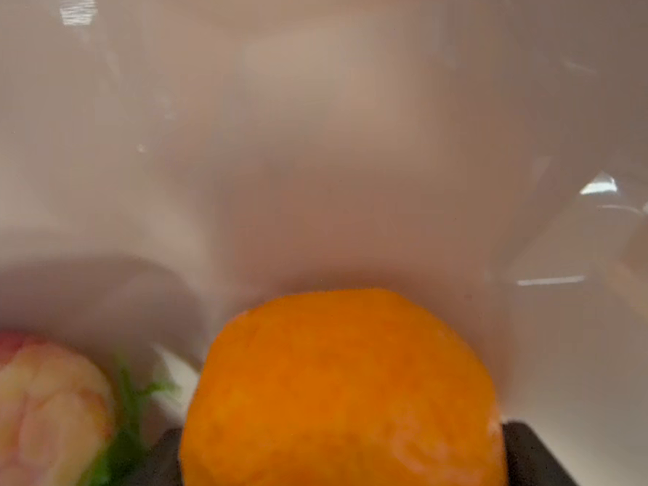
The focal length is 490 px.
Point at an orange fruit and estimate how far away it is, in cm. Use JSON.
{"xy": [344, 464], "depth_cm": 7.2}
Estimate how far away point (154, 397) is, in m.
0.107
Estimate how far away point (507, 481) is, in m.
0.083
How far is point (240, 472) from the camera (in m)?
0.073
